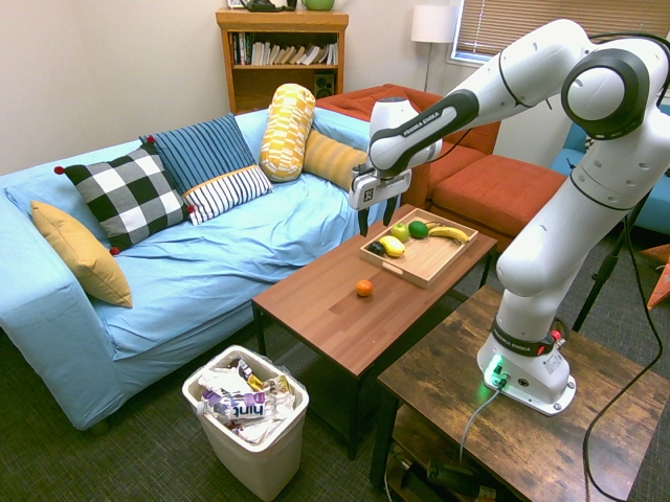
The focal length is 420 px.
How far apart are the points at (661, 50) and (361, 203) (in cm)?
60.8
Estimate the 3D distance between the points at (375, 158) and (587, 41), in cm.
40.3
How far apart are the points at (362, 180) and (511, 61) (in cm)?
41.1
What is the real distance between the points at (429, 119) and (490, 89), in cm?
11.3
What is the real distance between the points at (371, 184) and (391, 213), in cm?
15.6
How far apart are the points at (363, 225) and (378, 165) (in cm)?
24.5
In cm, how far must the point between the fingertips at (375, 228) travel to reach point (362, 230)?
5.0
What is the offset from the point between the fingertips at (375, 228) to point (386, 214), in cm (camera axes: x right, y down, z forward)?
3.2, -3.8, 0.5
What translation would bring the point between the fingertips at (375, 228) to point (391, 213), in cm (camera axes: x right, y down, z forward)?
4.3, -4.0, -0.2
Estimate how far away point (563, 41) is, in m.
0.63
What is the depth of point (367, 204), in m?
1.04
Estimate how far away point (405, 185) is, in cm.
110.9
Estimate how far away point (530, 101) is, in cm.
71.5
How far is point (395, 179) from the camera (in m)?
1.07
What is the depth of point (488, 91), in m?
0.72
